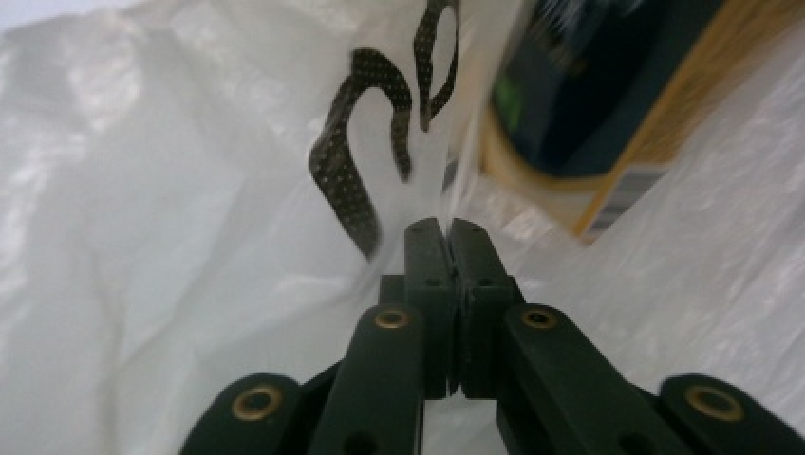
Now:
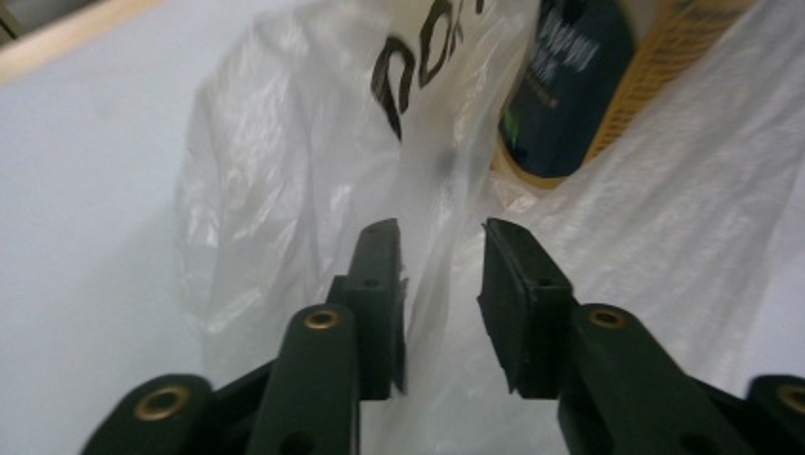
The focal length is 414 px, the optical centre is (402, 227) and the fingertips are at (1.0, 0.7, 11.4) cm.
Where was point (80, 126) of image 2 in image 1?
out of view
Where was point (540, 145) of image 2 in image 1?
[556, 127]
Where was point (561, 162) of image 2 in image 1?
[584, 153]
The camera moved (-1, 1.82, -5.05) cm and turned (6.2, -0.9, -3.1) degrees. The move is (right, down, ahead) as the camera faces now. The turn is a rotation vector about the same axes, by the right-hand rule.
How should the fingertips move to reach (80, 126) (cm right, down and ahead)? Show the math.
Match in image 1: out of view, so can't triangulate
Depth by eye ≈ 21.1 cm
Right of the camera ≈ -16.6 cm
Down from the camera ≈ -5.3 cm
From the fingertips = (right, down, depth) - fingertips = (-16.6, -5.3, 21.1) - (1.0, 0.7, 11.4) = (-17.6, -6.0, 9.7) cm
Between the fingers? no
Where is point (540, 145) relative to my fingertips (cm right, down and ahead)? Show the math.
Match in image 1: (556, 127)
Lens distortion: small
Without the rotation = (556, 127) rotated by (-6.2, 0.9, 3.1) degrees = (564, 181)
Disparity in y = 181 - 145 = 36 px
Pixels from centre = 181 - 227 = -46 px
Depth = (focal length × move down - pixels from centre × move ahead) / disparity = (414 × 1.82 - (-46) × (-5.05)) / 36 = (753.48 - 232.3) / 36 = 521.18 / 36 = 14.5 cm
Right of the camera = (x - centre x) × depth / focal length = (540 - 402) × 14.5 / 414 = 4.8 cm
Down from the camera = (y - centre y) × depth / focal length = (145 - 227) × 14.5 / 414 = -2.9 cm
From the fingertips = (right, down, depth) - fingertips = (4.8, -2.9, 14.5) - (1.0, 0.7, 11.4) = (3.8, -3.6, 3.1) cm
Between the fingers? no
